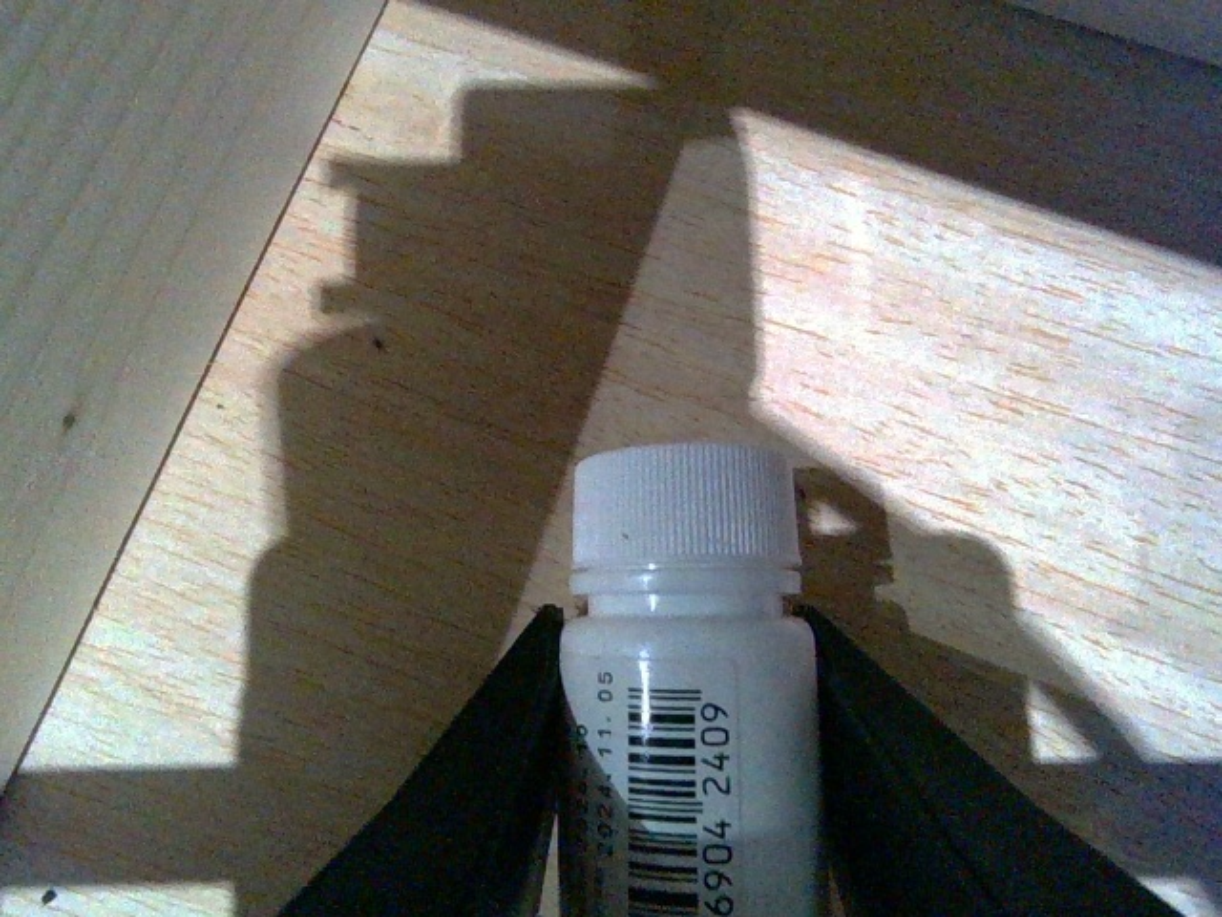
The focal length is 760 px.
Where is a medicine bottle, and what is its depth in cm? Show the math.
Location: (688, 746)
Endpoints: (562, 679), (816, 679)
Apparent size = 816 − 562 = 254 px
Real size ≈ 2.8 cm
Depth = focal length × real size / apparent size = 760 × 2.8 / 254 = 8.4 cm
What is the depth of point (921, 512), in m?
0.114
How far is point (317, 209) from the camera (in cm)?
12.7
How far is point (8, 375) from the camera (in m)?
0.089
